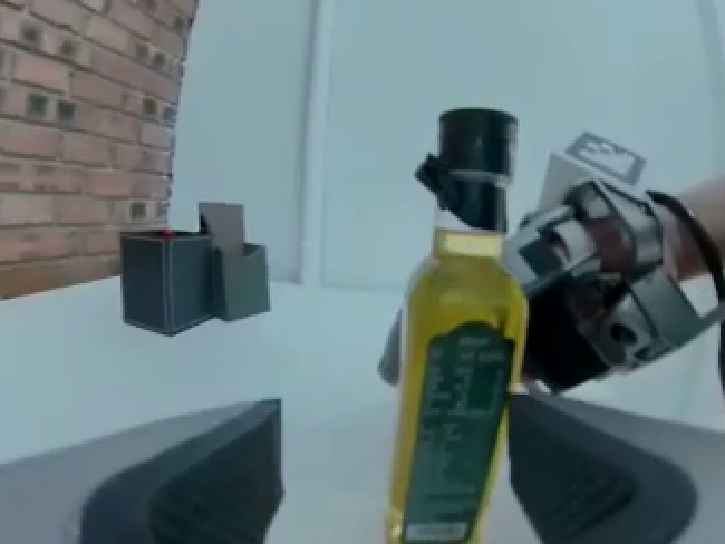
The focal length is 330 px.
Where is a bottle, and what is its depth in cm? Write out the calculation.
Pixel: (465, 313)
Edges: (400, 327), (524, 335)
Apparent span = √((524 - 400)² + (335 - 327)²) = 124 px
Actual span ≈ 4.7 cm
Depth = focal length × actual span / apparent span = 330 × 4.7 / 124 = 12.5 cm
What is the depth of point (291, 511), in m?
0.151
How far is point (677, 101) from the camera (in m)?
0.552
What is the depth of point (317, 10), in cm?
63.5
